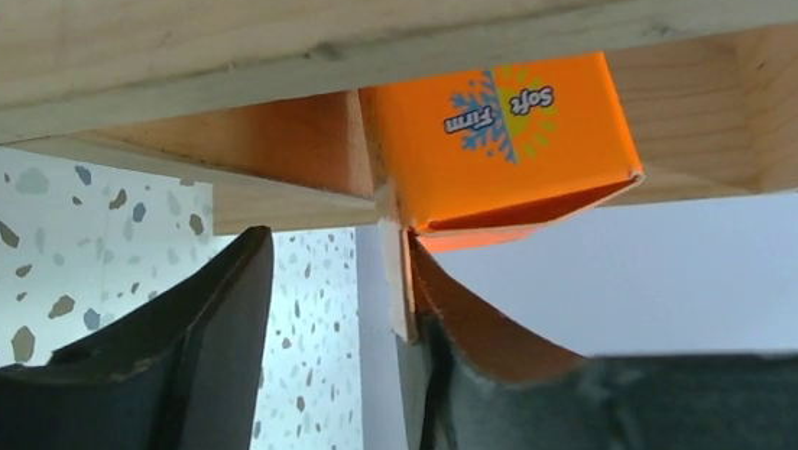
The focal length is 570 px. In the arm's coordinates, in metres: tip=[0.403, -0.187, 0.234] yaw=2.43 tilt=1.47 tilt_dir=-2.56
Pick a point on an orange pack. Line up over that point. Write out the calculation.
Orange pack: at (490, 154)
Going straight down, the gripper lands at: (329, 238)
Offset right in the picture ~ -0.006 m (measured parallel to the ground, though from here the point appears right of the landing spot)
Offset up in the picture ~ 0.015 m
Picture right, in the arm's axes = (cos(yaw), sin(yaw)) = (cos(2.43), sin(2.43)) = (-0.757, 0.653)
Picture up, in the arm's axes = (-sin(yaw), cos(yaw)) = (-0.653, -0.757)
Move = offset right * picture right + offset up * picture up = -0.006 * (-0.757, 0.653) + 0.015 * (-0.653, -0.757) = (-0.005, -0.015) m
Goal = tip + move = (0.403, -0.187) + (-0.005, -0.015) = (0.398, -0.202) m
Distance to move = sqrt((-0.005)**2 + (-0.015)**2) = 0.016 m
Lined up before moving (within 0.02 m)? 0.016 < 0.02, so yes
